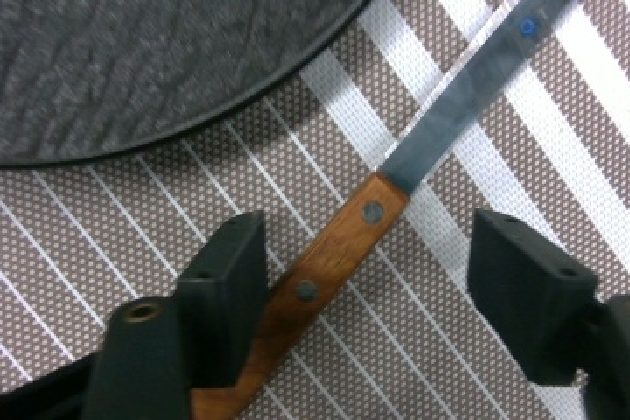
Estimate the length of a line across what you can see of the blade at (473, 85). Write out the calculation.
Actual size: about 1.7 cm
Edges: (453, 69), (493, 101)
Apparent size = sqrt((493 - 453)^2 + (101 - 69)^2) = 51 px
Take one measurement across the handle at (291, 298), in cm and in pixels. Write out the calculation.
Actual size: about 1.4 cm
Edges: (274, 285), (314, 316)
Apparent size = sqrt((314 - 274)^2 + (316 - 285)^2) = 51 px
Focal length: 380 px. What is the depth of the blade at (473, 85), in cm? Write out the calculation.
Distance from the camera = focal length * actual size / apparent size = 380 * 1.7 / 51 = 12.7 cm
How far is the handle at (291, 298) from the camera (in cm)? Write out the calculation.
Distance from the camera = focal length * actual size / apparent size = 380 * 1.4 / 51 = 10.4 cm
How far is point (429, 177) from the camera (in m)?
0.125
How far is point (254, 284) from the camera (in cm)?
8.6
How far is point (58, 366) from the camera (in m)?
0.122
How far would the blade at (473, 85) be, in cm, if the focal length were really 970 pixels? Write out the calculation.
Distance from the camera = focal length * actual size / apparent size = 970 * 1.7 / 51 = 32.3 cm
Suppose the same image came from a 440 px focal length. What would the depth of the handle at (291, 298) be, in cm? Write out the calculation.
Distance from the camera = focal length * actual size / apparent size = 440 * 1.4 / 51 = 12.1 cm
